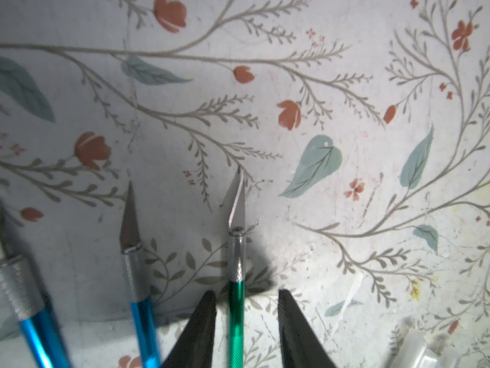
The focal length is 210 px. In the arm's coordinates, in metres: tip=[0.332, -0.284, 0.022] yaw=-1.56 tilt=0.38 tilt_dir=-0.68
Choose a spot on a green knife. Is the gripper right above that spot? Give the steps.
Green knife: pixel (236, 318)
Where the gripper would land: (244, 298)
Error right in the picture: about -0.004 m
Error up in the picture: about -0.008 m
Picture right, in the arm's axes = (cos(yaw), sin(yaw)) = (cos(-1.56), sin(-1.56)) = (0.011, -1.000)
Picture up, in the arm's axes = (-sin(yaw), cos(yaw)) = (1.000, 0.011)
Move = error right * picture right + error up * picture up = -0.004 * (0.011, -1.000) + (-0.008) * (1.000, 0.011) = (-0.008, 0.004) m
Target = tip + move = (0.332, -0.284) + (-0.008, 0.004) = (0.324, -0.280) m
Distance to move = sqrt((-0.008)^2 + 0.004^2) = 0.009 m
Lined up (within 0.02 m)? 0.009 < 0.02, so yes
